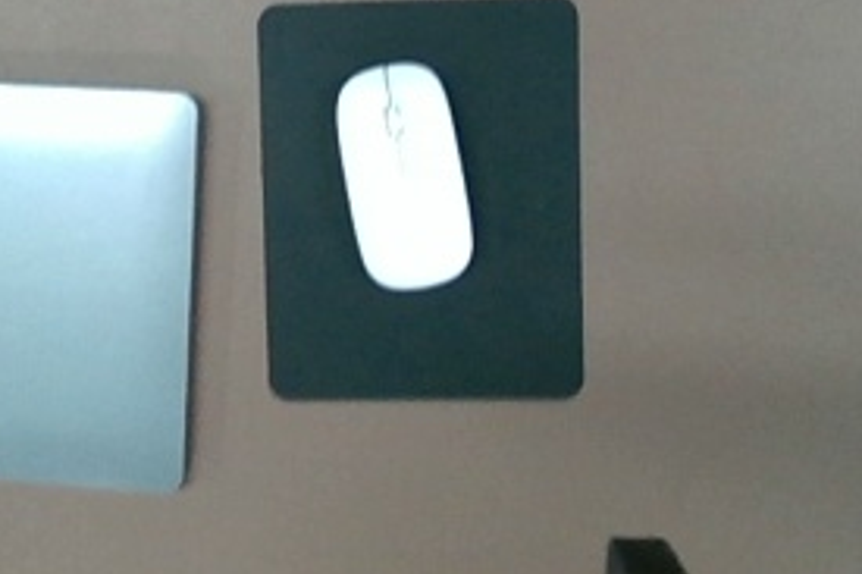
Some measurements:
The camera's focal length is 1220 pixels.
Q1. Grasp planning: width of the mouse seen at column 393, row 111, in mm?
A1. 59mm

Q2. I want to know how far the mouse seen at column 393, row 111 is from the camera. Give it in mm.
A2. 610mm

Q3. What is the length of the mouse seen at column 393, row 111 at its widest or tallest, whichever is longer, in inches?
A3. 4.6in

